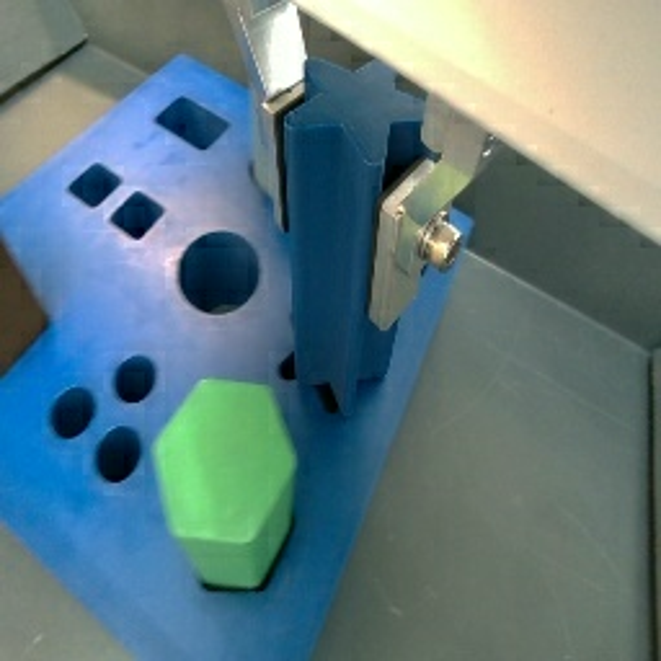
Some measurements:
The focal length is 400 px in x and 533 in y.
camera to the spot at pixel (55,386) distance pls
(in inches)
Roughly 6.9 inches from the viewpoint.
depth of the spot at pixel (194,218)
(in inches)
Its depth is about 8.9 inches.
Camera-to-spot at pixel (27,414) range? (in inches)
Approximately 6.7 inches.
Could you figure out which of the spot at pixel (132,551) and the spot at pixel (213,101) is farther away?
That's the spot at pixel (213,101).
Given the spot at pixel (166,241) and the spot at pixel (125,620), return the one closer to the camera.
The spot at pixel (125,620) is closer to the camera.
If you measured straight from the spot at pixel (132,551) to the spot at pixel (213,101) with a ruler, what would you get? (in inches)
Roughly 8.6 inches in a straight line.
